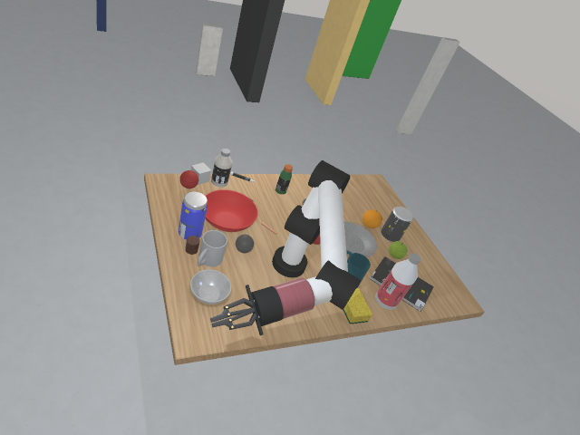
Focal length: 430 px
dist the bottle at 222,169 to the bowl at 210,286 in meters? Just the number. 0.45
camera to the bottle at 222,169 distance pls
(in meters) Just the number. 1.46
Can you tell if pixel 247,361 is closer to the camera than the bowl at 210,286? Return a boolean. false
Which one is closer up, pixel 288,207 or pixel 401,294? pixel 401,294
